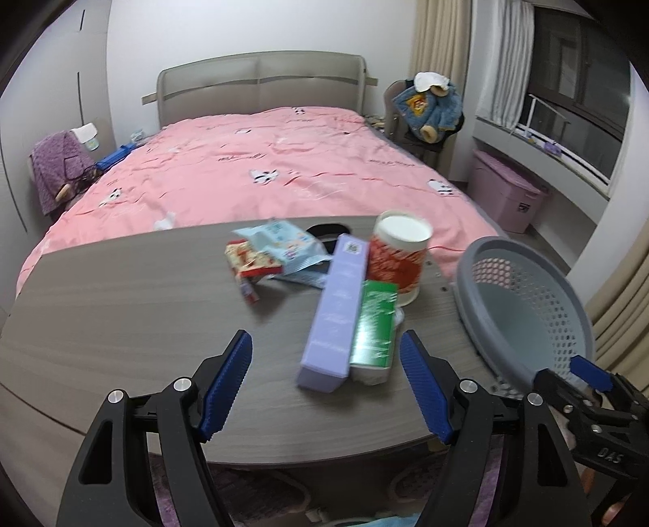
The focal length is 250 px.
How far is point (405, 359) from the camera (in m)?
0.108
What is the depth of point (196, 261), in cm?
28.6
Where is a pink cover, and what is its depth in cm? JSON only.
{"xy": [190, 176], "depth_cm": 63.7}
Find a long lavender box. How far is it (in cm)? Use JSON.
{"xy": [325, 359], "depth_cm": 16.2}
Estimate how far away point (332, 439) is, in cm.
16.1
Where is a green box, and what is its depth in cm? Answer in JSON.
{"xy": [370, 359], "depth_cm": 16.9}
